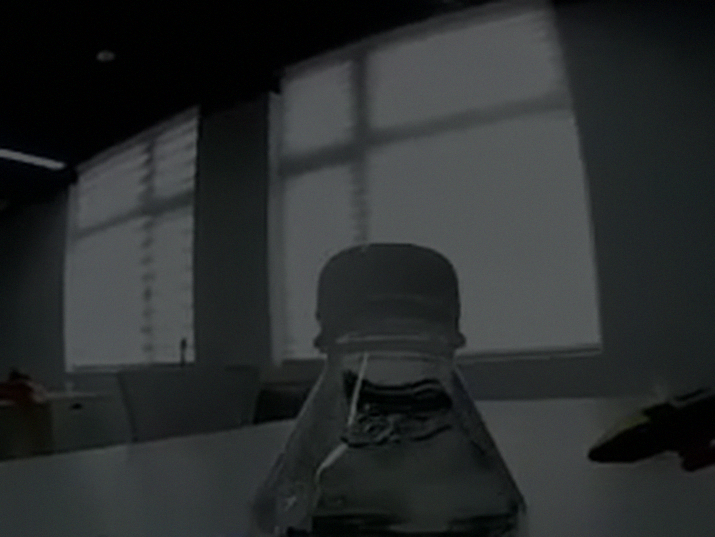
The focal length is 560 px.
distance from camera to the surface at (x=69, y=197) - 462 cm
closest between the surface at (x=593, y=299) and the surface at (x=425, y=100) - The surface at (x=593, y=299)
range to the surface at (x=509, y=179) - 256 cm
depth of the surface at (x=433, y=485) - 9 cm
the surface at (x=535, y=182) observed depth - 249 cm
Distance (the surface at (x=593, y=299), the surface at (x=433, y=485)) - 243 cm
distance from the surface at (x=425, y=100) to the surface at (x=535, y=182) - 77 cm
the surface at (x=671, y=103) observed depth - 213 cm
